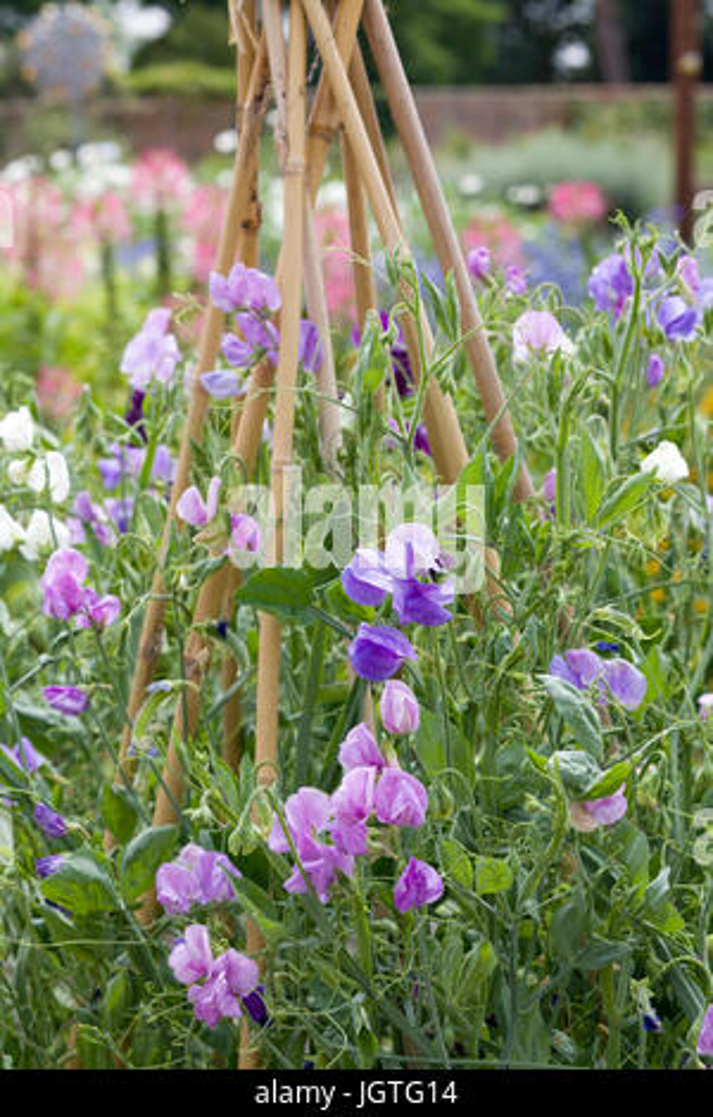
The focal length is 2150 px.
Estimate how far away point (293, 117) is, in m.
1.474
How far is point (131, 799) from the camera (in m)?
1.551
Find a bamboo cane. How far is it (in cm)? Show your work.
Pixel: (193, 407)
Edge pixels: (108, 842), (264, 58)
Size in pixels = √((264 − 108)² + (842 − 58)²) = 799 px
Actual size ≈ 59.4 cm
Depth = focal length × actual size ÷ size in pixels = 2150 × 59.4 ÷ 799 = 159.8 cm
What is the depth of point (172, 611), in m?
1.607
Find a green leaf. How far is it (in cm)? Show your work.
Pixel: (284, 590)
Edge pixels: (236, 597), (333, 576)
Size in pixels = √((333 − 236)² + (597 − 576)²) = 99 px
Actual size ≈ 6.5 cm
Depth = focal length × actual size ÷ size in pixels = 2150 × 6.5 ÷ 99 = 141.2 cm
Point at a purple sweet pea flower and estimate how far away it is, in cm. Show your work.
Pixel: (150, 352)
Edge pixels: (139, 388), (165, 310)
Size in pixels = √((165 − 139)² + (388 − 310)²) = 82 px
Actual size ≈ 6.6 cm
Depth = focal length × actual size ÷ size in pixels = 2150 × 6.6 ÷ 82 = 173.0 cm
